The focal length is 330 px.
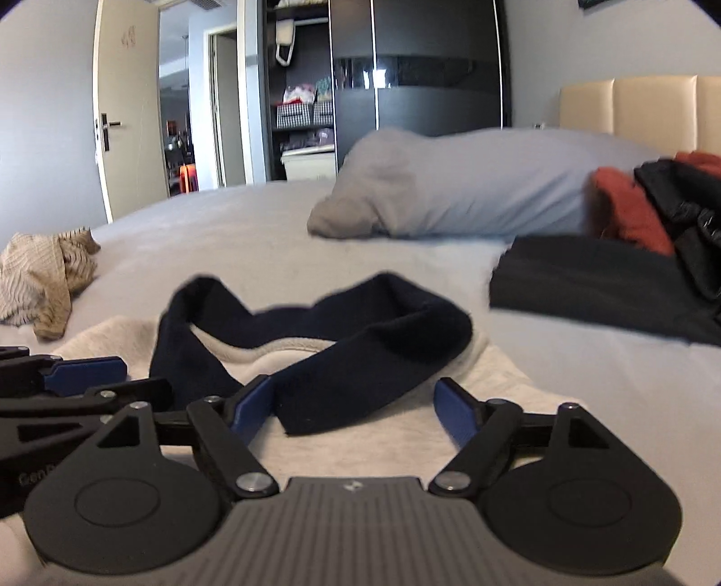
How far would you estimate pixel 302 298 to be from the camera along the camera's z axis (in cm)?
34.9

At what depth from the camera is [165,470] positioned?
0.177 ft

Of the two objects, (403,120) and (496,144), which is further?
(403,120)

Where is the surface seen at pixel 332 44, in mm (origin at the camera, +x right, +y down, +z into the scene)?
(-159, -1890, 1927)

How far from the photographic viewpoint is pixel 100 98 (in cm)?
137.9

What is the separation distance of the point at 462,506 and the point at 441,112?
2.525 metres

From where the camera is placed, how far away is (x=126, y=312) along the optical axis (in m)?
0.358

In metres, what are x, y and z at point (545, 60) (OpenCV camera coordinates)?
(1.094, -1.387, 1.309)

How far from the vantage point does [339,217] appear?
1.894 feet

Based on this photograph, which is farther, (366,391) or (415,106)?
(415,106)

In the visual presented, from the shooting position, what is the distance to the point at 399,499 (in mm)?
52

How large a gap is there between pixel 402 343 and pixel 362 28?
8.588ft

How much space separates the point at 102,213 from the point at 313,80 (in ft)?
6.265

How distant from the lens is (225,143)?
3.313 m

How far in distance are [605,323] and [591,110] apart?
131.6 centimetres

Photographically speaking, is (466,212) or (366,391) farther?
(466,212)

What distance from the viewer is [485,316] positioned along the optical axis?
0.326 meters

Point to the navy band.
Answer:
[360,360]
